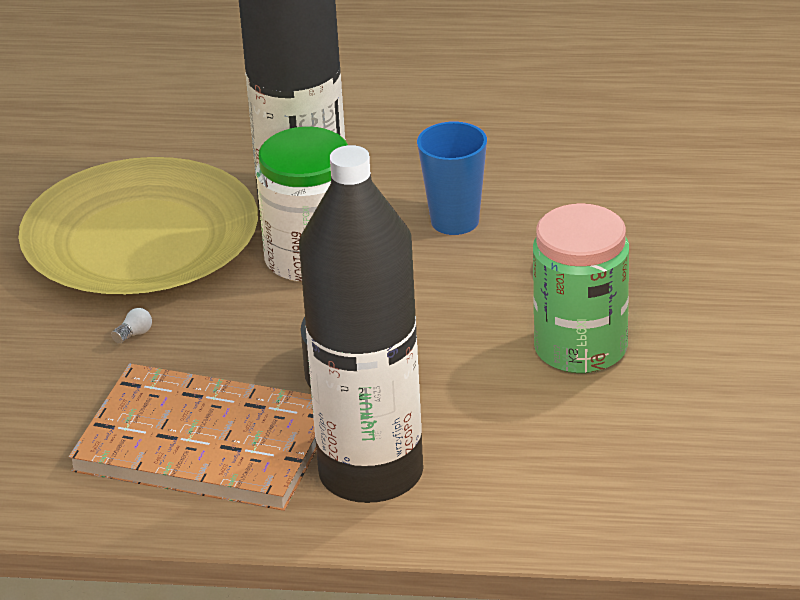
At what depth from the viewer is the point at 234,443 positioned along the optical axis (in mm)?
2023

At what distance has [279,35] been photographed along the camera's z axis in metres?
2.170

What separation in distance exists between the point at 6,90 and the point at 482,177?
568mm

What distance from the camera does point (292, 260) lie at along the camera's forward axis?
2209mm

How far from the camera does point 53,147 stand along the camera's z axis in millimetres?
2434

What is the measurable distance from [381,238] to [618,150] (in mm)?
595

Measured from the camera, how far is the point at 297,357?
2140 mm

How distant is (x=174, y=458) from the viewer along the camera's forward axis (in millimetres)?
2011

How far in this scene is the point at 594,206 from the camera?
6.816 ft

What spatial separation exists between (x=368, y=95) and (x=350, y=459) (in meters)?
0.631

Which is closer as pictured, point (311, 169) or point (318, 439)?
point (318, 439)

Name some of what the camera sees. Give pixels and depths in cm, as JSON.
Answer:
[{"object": "jar", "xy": [581, 288], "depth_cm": 204.1}, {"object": "bulb", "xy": [132, 325], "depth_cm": 215.9}]

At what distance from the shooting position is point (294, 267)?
87.13 inches

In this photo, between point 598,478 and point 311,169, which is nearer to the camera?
point 598,478

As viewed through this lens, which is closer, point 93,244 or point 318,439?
point 318,439

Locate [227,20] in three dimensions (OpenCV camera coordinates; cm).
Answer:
(-18.8, -30.4, 262.3)

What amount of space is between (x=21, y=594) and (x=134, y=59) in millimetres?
661

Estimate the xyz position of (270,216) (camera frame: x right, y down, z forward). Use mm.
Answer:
(-118, -76, 2194)
